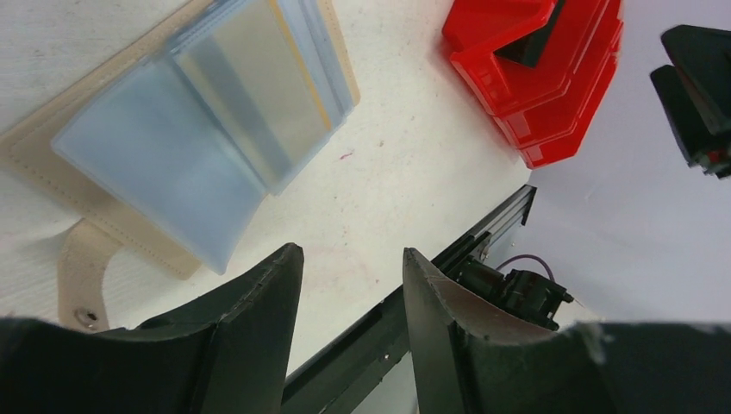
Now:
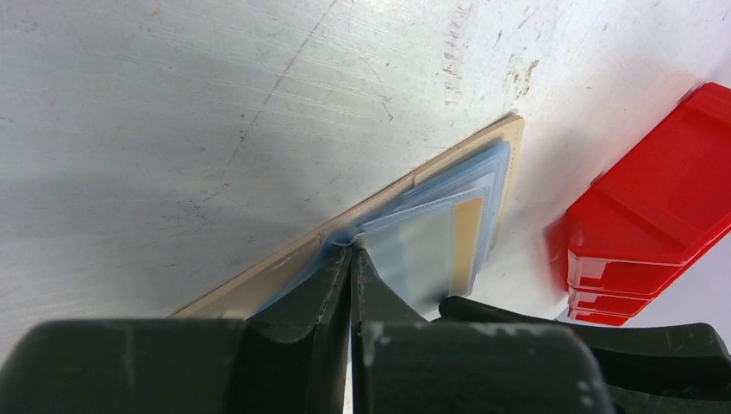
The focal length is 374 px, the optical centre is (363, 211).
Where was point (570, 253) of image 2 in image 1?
[457, 65]
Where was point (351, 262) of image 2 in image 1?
on the gripper
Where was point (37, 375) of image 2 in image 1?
on the gripper
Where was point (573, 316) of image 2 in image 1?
[531, 164]
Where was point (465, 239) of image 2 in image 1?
[304, 45]
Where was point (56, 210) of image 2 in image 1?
out of view
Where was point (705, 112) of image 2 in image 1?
out of view
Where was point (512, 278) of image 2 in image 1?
[428, 122]
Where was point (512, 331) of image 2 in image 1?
on the gripper
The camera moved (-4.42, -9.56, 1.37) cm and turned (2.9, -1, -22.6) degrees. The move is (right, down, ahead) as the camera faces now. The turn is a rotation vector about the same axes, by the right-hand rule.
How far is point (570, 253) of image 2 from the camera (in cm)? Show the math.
Match in image 1: (457, 65)
Lens distortion: small
Corrected for the turn = (457, 65) rotated by (-2.9, 1, 22.6) degrees = (507, 133)
Shift in y = 133 − 253 = -120 px
Pixels from centre = 133 − 211 = -78 px
Depth = (focal length × move down − pixels from centre × move ahead) ÷ shift = (374 × (-9.56) − (-78) × 1.37) ÷ (-120) = (-3575.44 − (-106.86)) ÷ (-120) = -3468.58 ÷ (-120) = 28.9 cm
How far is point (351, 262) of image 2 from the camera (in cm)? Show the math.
Match in image 1: it moves with the camera, so can't triangulate
Estimated depth ≈ 12.3 cm
